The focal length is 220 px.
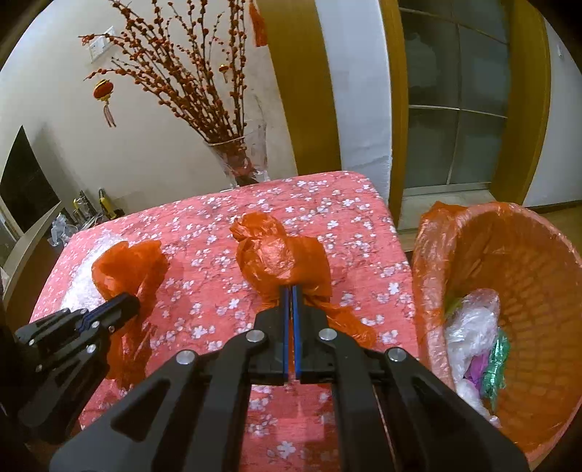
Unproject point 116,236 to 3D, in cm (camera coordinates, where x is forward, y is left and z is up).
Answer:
(29.3, 29.0, 0.0)

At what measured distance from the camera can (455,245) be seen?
0.156 metres

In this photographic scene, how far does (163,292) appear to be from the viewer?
203 mm

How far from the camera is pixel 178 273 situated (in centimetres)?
21.8

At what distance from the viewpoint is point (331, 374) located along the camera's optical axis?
0.214 feet

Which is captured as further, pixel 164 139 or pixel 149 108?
pixel 164 139

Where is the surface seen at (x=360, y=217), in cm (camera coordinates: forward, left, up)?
(22.3, -7.3, 2.0)

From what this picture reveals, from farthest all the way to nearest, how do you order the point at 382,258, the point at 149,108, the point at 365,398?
the point at 149,108 > the point at 382,258 > the point at 365,398

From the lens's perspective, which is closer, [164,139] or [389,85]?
[389,85]

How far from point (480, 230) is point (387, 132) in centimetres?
62.2

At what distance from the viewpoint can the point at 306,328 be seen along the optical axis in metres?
0.085

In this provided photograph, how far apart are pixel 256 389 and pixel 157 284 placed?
159mm

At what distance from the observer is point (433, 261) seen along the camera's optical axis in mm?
153

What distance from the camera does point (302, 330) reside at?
8.4 cm

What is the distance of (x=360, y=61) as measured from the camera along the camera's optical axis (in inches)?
19.76

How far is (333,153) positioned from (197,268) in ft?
2.186

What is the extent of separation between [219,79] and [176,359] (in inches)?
29.34
